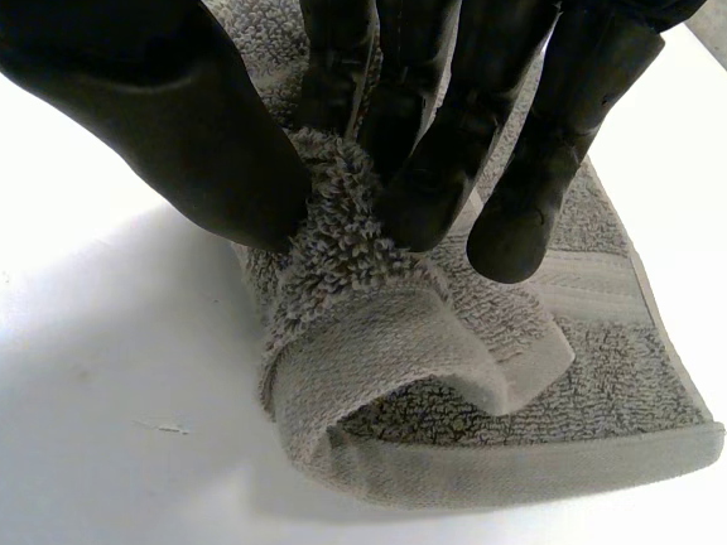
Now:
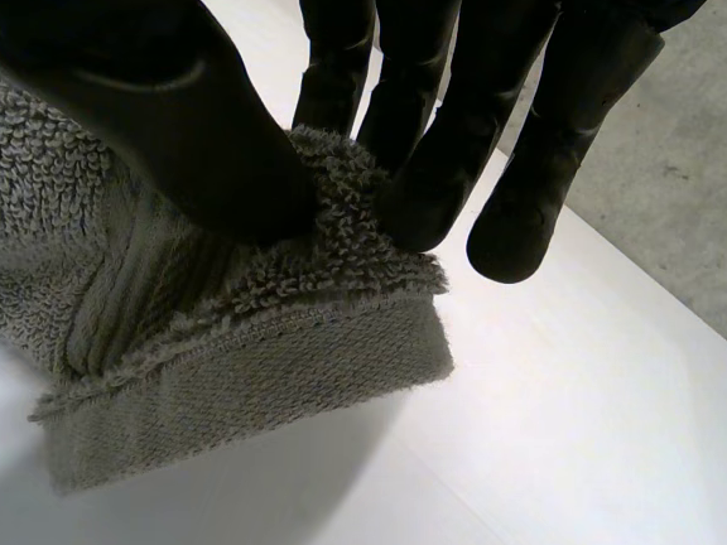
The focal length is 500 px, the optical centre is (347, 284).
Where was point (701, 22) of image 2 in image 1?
out of view
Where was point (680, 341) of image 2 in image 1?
out of view
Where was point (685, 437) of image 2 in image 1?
out of view
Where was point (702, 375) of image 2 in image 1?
out of view
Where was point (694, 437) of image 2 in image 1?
out of view
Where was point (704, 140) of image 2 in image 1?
out of view
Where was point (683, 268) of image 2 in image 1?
out of view
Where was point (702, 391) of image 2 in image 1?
out of view
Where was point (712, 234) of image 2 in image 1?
out of view
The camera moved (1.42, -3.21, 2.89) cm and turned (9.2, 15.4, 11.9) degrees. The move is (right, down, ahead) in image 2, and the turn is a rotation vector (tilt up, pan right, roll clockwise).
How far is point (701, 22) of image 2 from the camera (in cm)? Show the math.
Same point in image 1: out of view, so can't triangulate
Estimated depth ≈ 52.5 cm
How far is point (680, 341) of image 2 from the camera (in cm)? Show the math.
Same point in image 1: out of view, so can't triangulate
Estimated depth ≈ 51.5 cm
